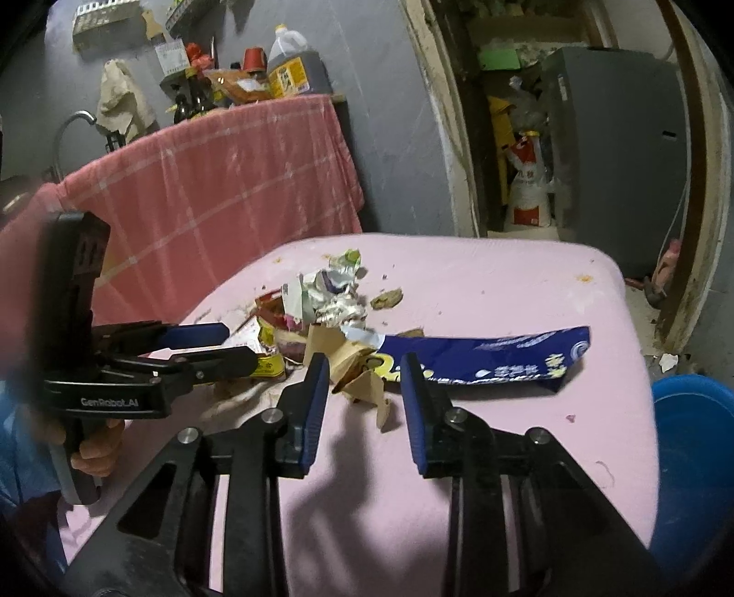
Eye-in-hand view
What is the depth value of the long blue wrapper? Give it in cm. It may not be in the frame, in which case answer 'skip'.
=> about 13 centimeters
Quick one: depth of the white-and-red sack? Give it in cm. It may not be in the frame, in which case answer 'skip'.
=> about 122 centimeters
